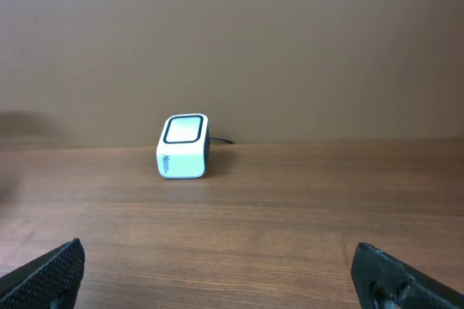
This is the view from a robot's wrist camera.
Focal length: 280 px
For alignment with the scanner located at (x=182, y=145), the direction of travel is left.
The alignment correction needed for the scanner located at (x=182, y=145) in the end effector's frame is 68 millimeters to the left and 127 millimeters down.
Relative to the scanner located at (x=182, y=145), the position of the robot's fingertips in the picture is lower.
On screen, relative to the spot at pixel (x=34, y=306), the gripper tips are higher.
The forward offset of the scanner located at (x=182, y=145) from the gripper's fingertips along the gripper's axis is 397 millimeters.
